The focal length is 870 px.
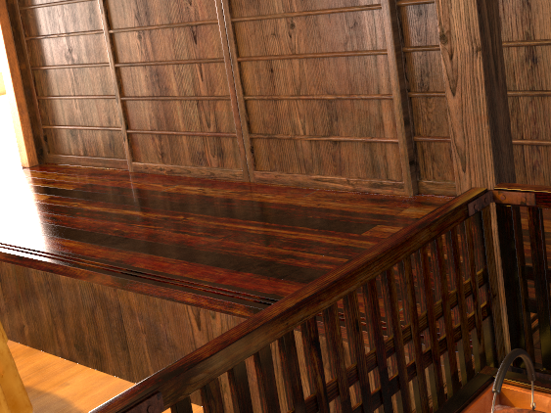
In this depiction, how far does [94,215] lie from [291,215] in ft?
3.45

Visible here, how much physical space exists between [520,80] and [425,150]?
55 cm

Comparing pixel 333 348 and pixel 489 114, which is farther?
pixel 489 114

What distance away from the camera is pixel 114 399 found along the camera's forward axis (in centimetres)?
127

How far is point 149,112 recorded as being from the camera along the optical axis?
476 centimetres

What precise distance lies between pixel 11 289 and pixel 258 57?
154 cm

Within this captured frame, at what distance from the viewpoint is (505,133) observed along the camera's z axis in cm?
213

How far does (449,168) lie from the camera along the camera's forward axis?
12.0 feet

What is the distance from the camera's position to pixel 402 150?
3691mm

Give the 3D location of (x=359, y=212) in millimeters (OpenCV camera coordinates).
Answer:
(348, 24, 3624)

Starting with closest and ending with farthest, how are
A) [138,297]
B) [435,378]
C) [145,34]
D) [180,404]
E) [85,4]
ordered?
[180,404] → [435,378] → [138,297] → [145,34] → [85,4]

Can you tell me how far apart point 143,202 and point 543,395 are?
3026 millimetres

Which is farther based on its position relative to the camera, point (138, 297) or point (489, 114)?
point (138, 297)

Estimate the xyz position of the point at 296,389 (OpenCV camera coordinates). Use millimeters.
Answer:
(35, 314, 1544)

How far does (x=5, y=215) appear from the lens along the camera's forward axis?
14.6 feet

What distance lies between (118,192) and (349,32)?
1.60 m

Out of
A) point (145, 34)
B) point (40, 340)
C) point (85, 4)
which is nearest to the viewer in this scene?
point (40, 340)

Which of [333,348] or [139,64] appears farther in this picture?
[139,64]

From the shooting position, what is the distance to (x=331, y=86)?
12.7ft

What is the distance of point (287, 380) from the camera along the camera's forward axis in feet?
5.03

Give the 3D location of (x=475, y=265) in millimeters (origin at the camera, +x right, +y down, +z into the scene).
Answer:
(449, 131, 1987)

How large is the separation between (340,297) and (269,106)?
2.63m

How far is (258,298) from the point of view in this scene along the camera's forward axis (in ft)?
9.48
